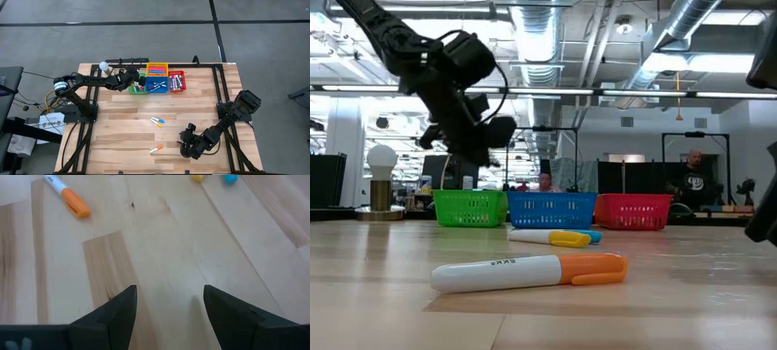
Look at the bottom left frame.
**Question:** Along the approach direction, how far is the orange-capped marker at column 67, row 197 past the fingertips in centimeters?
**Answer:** Estimated 7.0 centimetres.

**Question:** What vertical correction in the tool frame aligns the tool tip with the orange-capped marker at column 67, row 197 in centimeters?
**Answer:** Jog 6.3 centimetres up.

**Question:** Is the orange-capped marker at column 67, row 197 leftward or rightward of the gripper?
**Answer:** Left, no doubt.

